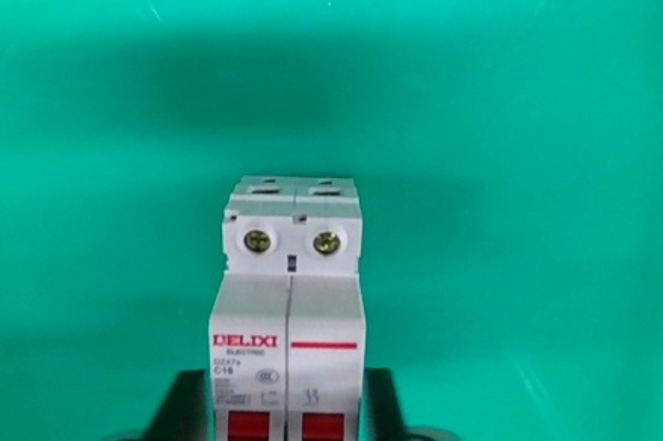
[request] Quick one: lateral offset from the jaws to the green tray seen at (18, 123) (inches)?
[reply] Something like 3.3 in left.
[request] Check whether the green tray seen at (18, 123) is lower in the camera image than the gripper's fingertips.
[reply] No.
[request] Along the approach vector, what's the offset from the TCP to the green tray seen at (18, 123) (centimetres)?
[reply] The green tray seen at (18, 123): 2.8 cm.
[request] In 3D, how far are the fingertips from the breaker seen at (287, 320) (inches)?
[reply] It's 1.6 in.
